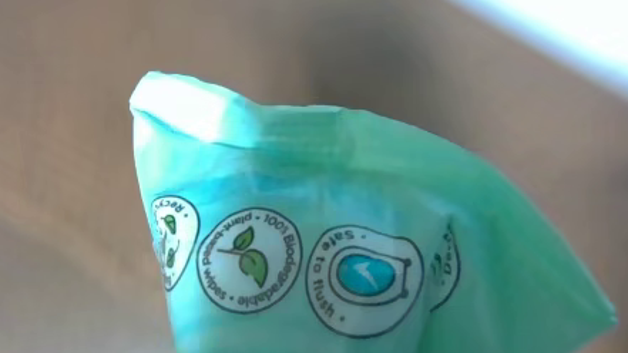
Operator: How far does the camera sit from the point at (x=543, y=47)?
1: 41.2 cm
2: 26.1 cm
Robot: 1
Operator: What's the depth to the point at (x=563, y=51)?
1: 40.6 cm
2: 59.4 cm
Robot: 1
Operator: Checking: how far is the point at (x=422, y=66) from my camera right now?
1: 39.2 cm
2: 22.7 cm
Robot: 1
Operator: Range to the point at (x=392, y=49)?
1: 39.3 cm
2: 62.3 cm
Robot: 1
Operator: Not the pixel distance, the real one: how far is the point at (x=584, y=246) from the point at (x=392, y=49)?
1: 59.0 cm
2: 35.9 cm
3: 97.0 cm
4: 21.8 cm
Robot: 4
